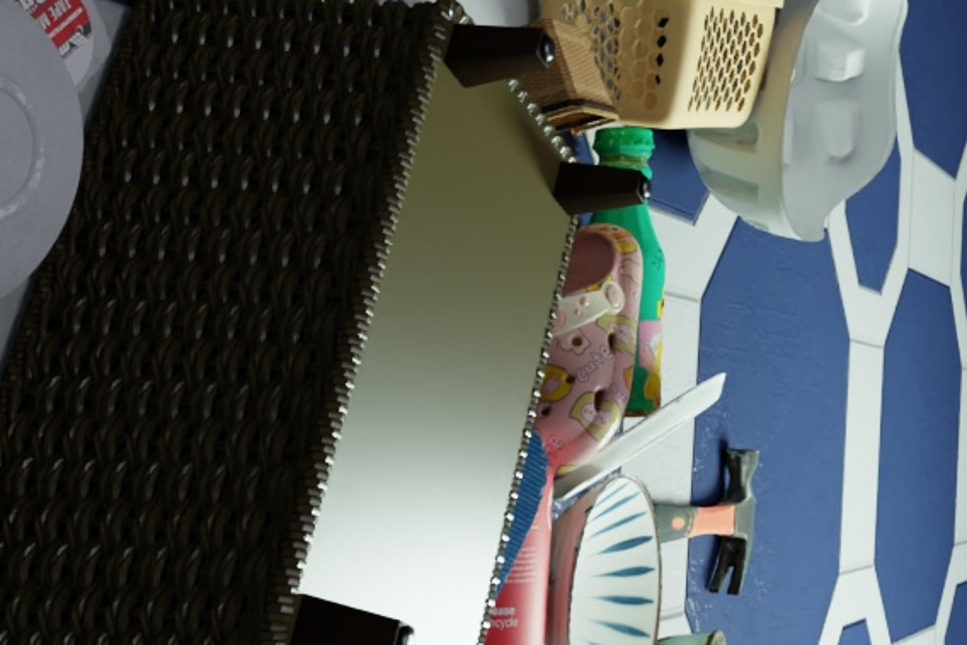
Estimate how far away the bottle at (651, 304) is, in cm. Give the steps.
Endpoints: (618, 127), (642, 416)
Physical span ≈ 21.1 cm
Span in the image = √((642 − 618)² + (416 − 127)²) = 290 px
Focal length ≈ 1560 px
Depth = focal length × physical span ÷ span in the image = 1560 × 21.1 ÷ 290 = 113.5 cm
